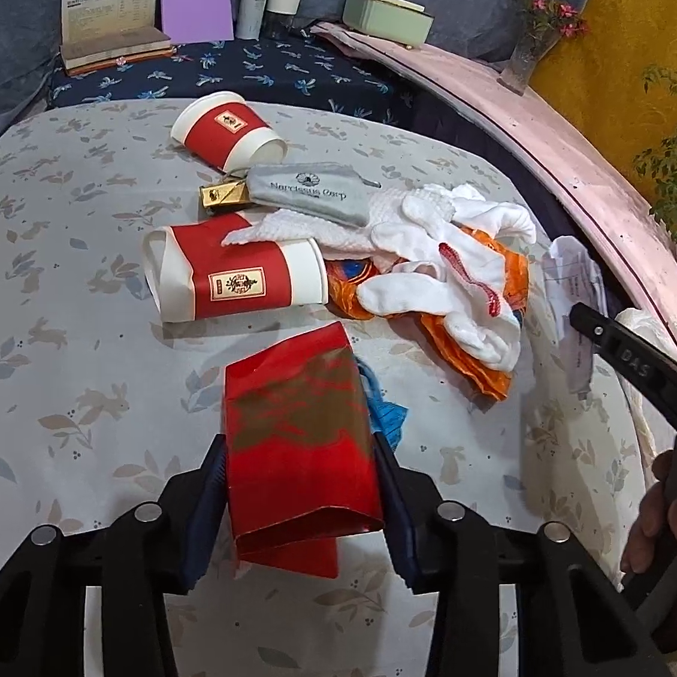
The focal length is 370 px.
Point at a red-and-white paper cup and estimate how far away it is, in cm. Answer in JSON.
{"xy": [218, 125], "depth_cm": 26.1}
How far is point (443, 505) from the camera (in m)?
0.07
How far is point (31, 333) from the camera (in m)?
0.17
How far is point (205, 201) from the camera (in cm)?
20.7
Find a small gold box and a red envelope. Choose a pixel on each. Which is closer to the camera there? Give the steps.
Small gold box: at (231, 192), depth ≈ 21.1 cm
Red envelope: at (301, 471), depth ≈ 9.5 cm
Compare the depths: 9.5 < 21.1
Answer: red envelope
